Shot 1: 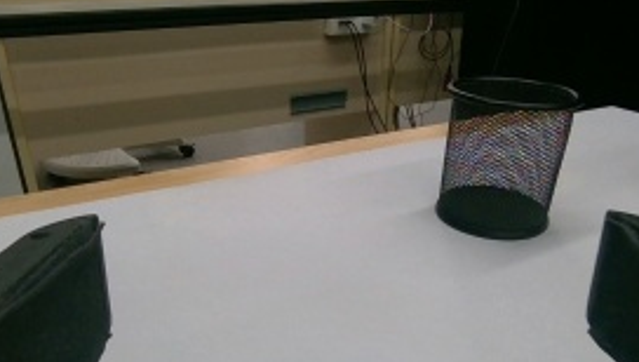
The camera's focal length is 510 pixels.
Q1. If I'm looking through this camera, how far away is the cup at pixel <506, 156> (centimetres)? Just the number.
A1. 34.4

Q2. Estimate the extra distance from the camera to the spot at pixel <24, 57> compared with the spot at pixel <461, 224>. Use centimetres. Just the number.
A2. 85.9

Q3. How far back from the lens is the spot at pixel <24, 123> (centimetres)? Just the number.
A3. 129.1

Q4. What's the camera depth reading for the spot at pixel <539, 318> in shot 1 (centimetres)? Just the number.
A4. 28.1

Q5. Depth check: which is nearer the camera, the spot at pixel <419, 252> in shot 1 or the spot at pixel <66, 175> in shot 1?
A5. spot at pixel <419, 252> in shot 1

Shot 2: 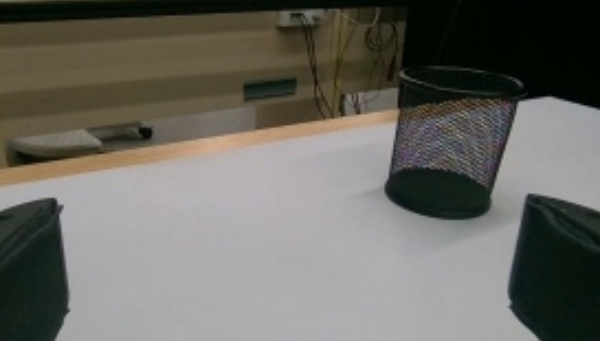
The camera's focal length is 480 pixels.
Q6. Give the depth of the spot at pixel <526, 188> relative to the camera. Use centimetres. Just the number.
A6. 43.9

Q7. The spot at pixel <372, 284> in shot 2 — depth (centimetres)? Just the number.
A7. 28.9

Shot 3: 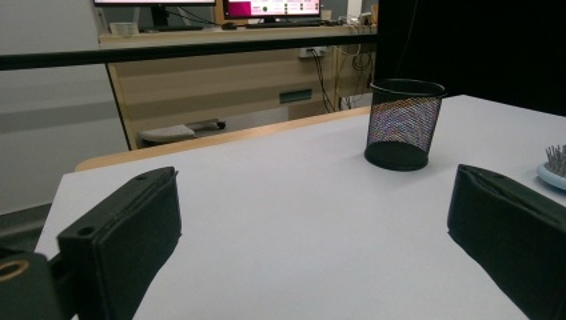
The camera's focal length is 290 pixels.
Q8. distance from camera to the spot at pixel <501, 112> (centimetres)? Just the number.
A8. 56.8

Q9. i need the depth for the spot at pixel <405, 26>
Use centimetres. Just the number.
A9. 142.4

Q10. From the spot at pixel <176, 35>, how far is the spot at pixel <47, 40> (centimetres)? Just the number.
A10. 46.8

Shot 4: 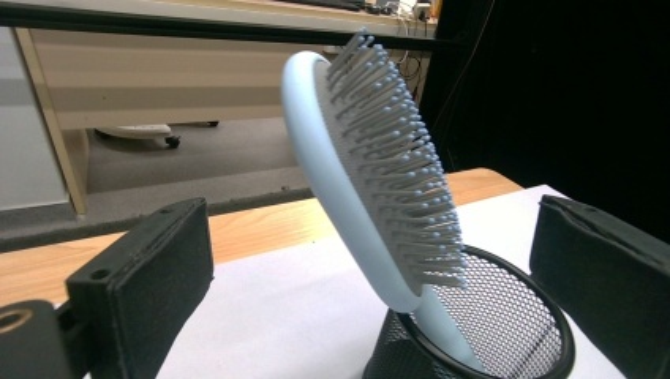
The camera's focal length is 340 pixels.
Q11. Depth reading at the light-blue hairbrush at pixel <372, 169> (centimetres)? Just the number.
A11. 11.1

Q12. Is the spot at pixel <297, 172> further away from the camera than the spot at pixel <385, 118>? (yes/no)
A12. yes

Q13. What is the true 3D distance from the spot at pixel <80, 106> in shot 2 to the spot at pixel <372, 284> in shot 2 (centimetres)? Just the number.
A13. 131.5

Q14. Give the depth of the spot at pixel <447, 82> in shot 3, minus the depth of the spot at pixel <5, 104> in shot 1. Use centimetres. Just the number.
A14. 19.8

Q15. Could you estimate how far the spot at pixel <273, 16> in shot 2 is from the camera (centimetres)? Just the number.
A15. 158.9

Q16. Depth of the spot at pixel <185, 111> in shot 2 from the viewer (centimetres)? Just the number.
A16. 156.3

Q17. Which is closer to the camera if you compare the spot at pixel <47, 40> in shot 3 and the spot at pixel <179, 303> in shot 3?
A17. spot at pixel <179, 303> in shot 3

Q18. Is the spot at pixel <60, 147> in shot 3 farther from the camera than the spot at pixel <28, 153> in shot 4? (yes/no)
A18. yes

